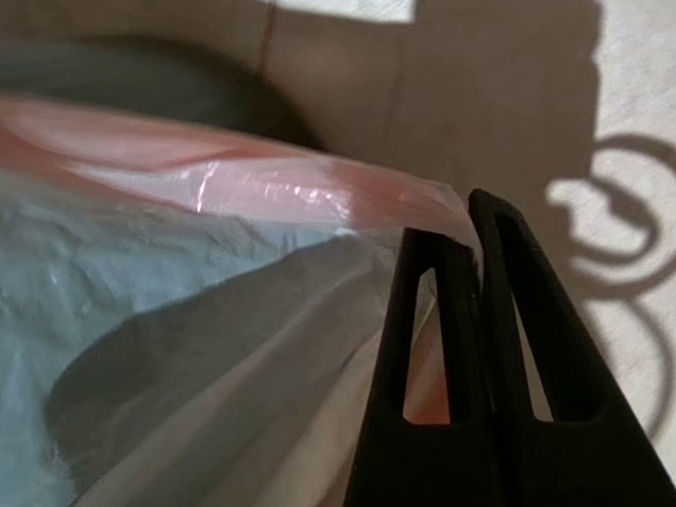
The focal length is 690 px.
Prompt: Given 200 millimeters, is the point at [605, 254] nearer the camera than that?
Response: No

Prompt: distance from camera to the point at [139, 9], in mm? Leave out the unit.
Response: 345

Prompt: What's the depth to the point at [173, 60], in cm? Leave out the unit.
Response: 34.7

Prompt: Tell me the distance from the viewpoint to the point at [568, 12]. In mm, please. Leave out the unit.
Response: 306

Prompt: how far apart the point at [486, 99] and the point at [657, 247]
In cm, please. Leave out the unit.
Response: 11.6

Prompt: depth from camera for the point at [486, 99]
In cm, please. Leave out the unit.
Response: 32.6

